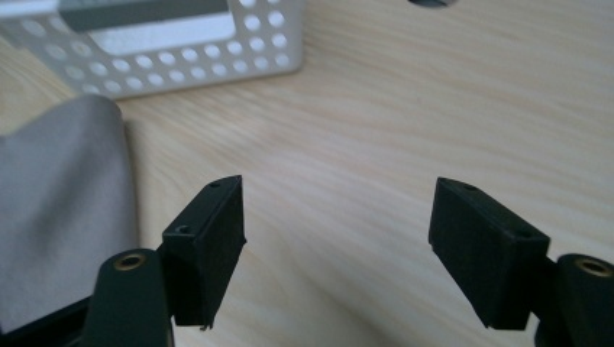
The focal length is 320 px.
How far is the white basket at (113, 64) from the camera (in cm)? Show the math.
Actual span ≈ 15.6 cm
Edges: (29, 49), (301, 49)
Apparent span = 301 - 29 = 272 px
Distance = focal length * actual span / apparent span = 320 * 15.6 / 272 = 18.4 cm
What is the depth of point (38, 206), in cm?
14.9
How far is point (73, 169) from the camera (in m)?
0.16
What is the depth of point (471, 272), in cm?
8.1
